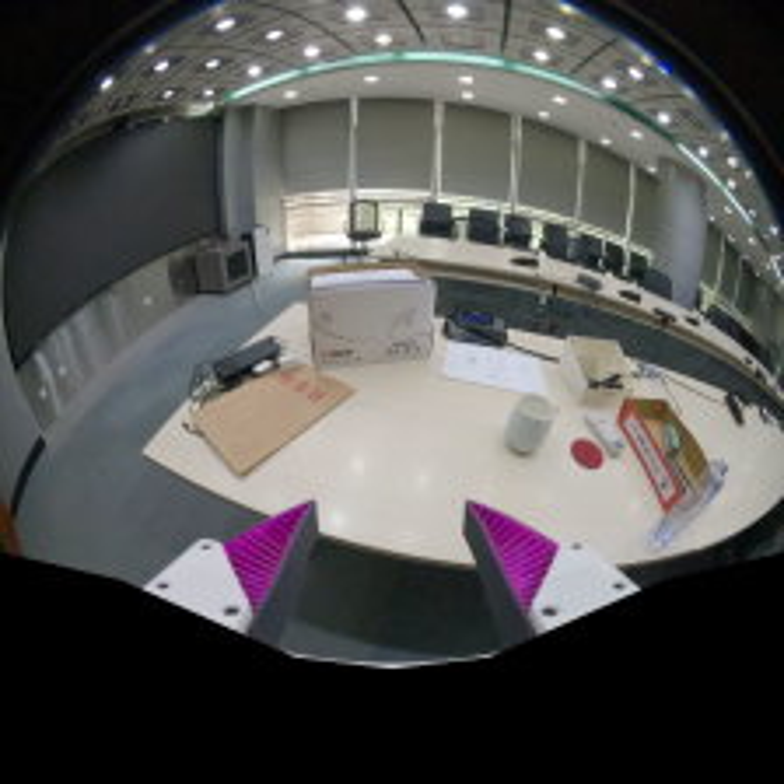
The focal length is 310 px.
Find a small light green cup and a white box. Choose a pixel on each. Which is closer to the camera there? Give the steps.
Small light green cup: pixel (530, 425), depth ≈ 53.2 cm
White box: pixel (372, 316), depth ≈ 73.6 cm
Compare the depths: 53.2 < 73.6
Closer to the camera: small light green cup
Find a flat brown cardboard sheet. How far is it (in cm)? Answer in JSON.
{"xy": [267, 414], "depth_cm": 64.5}
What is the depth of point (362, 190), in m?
4.34
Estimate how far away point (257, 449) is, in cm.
55.9
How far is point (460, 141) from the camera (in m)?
3.71
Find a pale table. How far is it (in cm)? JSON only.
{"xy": [393, 456], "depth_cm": 57.6}
